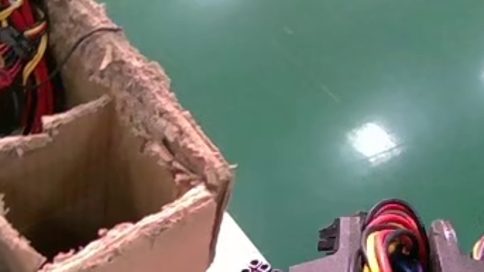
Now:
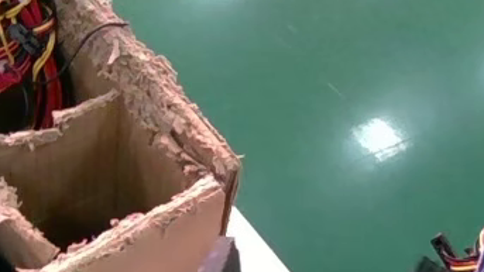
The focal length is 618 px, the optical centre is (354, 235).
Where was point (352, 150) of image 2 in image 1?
[345, 154]
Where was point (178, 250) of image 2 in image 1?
[167, 260]
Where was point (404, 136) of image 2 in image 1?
[398, 140]
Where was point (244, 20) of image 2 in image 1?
[240, 22]
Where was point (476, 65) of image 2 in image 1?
[471, 71]
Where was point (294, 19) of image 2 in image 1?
[290, 21]
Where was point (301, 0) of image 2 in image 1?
[297, 3]
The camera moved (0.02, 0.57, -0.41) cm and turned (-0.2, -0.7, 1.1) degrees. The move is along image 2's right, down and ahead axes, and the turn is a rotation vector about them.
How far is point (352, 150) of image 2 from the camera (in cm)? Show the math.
In image 1: (345, 154)
Lens distortion: small
Corrected for the turn = (345, 154) rotated by (0.2, 0.7, -1.1) degrees = (351, 152)
Shift in y = 152 - 150 = 2 px, too small to triangulate
Estimated depth ≈ 165.4 cm
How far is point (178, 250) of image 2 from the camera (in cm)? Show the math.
In image 1: (167, 260)
Lens distortion: small
Corrected for the turn = (167, 260) rotated by (0.2, 0.7, -1.1) degrees = (176, 261)
Shift in y = 261 - 250 = 11 px
Pixels from centre = 261 - 235 = 26 px
Depth = (focal length * move down - pixels from centre * move ahead) / shift = (618 * 0.57 - 26 * (-0.41)) / 11 = (352.26 - (-10.66)) / 11 = 362.92 / 11 = 33.0 cm
